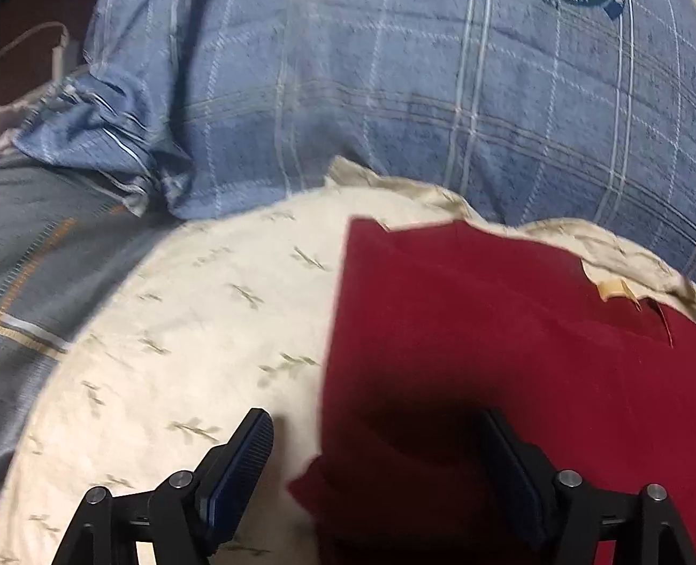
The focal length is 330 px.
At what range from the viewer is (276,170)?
304 millimetres

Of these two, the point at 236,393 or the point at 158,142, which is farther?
the point at 158,142

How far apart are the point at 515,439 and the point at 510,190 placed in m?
0.252

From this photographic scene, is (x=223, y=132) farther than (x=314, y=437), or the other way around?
(x=223, y=132)

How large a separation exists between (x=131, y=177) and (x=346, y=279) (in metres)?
0.260

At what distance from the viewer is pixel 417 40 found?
230 millimetres

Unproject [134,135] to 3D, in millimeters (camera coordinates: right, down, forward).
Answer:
(-216, -154, 257)

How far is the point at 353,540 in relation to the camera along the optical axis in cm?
8.9

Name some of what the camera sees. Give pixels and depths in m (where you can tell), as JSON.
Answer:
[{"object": "cream pillow", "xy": [166, 345], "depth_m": 0.162}, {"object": "dark red garment", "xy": [519, 345]}, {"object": "blue plaid bedcover", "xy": [422, 93], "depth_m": 0.249}, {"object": "grey-blue plaid cloth", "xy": [11, 258]}, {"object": "white cable", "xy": [20, 39]}]

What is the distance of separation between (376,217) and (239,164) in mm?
160

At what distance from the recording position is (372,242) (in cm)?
18.4

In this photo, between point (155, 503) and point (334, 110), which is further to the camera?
point (334, 110)

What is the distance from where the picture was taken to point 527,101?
0.766 ft

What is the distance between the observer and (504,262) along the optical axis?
0.198m

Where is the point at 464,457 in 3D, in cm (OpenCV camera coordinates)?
(4.3, 6.5, 10.6)

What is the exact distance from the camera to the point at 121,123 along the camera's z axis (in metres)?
0.246

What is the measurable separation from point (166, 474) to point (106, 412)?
54mm

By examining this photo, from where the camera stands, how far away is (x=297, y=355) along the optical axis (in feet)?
0.526
